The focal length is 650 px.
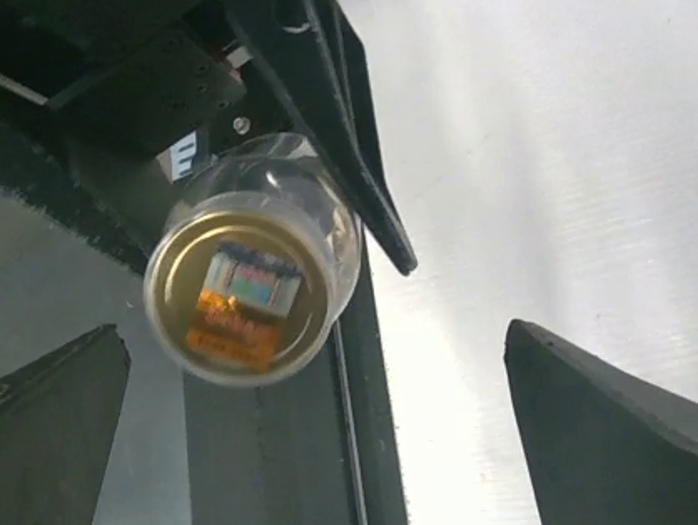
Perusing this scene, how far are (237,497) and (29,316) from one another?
28.6 cm

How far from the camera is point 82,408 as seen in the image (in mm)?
119

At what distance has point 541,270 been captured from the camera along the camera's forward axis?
1.289 ft

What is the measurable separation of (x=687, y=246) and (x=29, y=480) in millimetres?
353

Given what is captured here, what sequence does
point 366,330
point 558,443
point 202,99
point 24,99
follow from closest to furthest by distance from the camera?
point 558,443 < point 24,99 < point 202,99 < point 366,330

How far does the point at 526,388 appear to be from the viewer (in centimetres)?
13.8

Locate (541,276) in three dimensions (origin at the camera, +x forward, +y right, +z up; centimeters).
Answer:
(39.2, 11.4, -0.8)

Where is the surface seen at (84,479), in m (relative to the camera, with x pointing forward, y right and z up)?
(0.120, -0.050, -0.041)

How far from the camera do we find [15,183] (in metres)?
0.154

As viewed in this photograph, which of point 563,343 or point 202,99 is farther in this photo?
point 202,99

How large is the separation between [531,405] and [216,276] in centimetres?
7.0

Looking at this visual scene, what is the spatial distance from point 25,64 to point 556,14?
13.92 inches

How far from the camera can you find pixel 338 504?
41.9 centimetres

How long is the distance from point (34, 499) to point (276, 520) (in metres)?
0.364

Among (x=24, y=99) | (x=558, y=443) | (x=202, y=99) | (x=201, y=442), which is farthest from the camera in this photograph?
(x=201, y=442)

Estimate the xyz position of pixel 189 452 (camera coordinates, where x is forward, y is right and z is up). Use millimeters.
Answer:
(480, -119, -141)

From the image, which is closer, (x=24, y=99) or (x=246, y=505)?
(x=24, y=99)

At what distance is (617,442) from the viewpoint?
0.318 feet

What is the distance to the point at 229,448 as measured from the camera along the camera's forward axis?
1.526 feet

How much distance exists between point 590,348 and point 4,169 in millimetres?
319

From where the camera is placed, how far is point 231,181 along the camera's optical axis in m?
0.152

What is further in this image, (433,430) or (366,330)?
(366,330)

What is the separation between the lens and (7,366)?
1.944 feet
